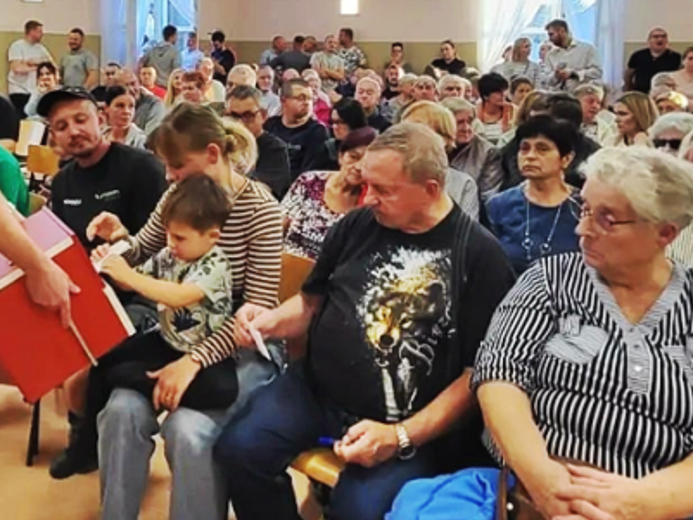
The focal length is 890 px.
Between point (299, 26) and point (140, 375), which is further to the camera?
point (299, 26)

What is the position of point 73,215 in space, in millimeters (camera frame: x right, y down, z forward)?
(-861, -143, 2753)

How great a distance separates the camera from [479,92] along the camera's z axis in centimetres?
620

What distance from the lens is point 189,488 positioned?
2.01 m

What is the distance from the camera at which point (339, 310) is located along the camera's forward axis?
198cm

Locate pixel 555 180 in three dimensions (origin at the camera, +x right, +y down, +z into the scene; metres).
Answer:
(0.64, -0.24, 2.88)

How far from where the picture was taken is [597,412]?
1567mm

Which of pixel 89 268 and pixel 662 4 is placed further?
pixel 662 4

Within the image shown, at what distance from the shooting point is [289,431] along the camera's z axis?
6.50 ft

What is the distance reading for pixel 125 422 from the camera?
2.03 metres

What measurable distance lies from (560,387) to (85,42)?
962cm

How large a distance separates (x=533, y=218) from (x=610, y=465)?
1.37 meters

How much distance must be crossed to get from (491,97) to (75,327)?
4.46 metres

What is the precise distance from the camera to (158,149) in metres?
2.32

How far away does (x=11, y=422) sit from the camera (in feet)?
10.1

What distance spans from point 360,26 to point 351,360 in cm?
1024

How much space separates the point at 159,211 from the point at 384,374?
0.79m

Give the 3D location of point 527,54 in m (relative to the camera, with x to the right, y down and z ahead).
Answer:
(1.95, -2.23, 10.24)

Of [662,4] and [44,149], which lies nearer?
[44,149]

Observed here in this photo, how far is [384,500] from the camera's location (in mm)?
1775

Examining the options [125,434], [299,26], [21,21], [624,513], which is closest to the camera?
[624,513]

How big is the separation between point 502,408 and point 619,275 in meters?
0.31

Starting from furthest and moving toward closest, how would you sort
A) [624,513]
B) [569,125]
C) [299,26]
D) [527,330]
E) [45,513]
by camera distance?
[299,26] > [569,125] > [45,513] > [527,330] > [624,513]
